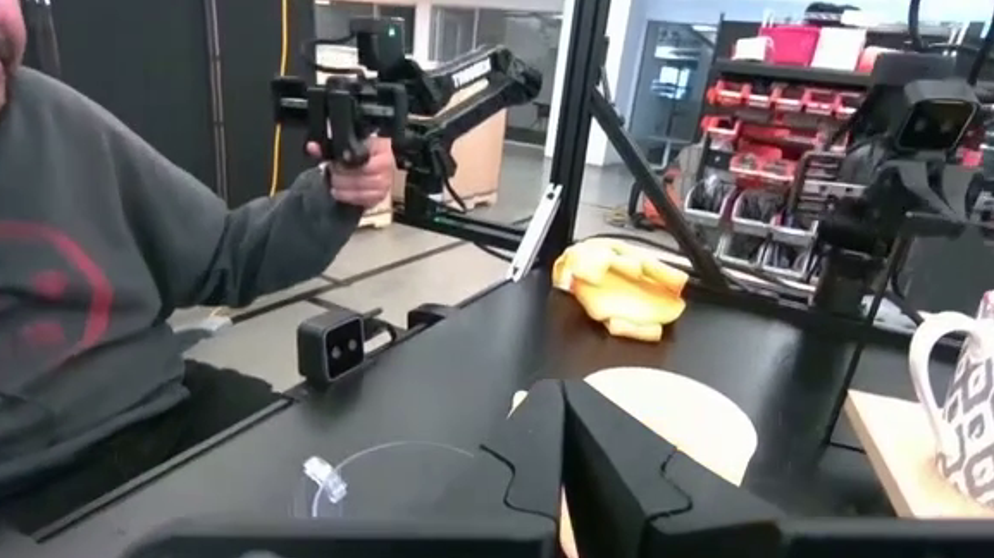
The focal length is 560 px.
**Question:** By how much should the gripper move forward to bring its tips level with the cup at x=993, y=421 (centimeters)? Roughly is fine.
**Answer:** 15 centimeters or so.

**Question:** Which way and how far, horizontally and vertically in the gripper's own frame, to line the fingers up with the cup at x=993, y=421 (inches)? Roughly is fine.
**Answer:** Move the gripper 10 inches right and 4 inches down.

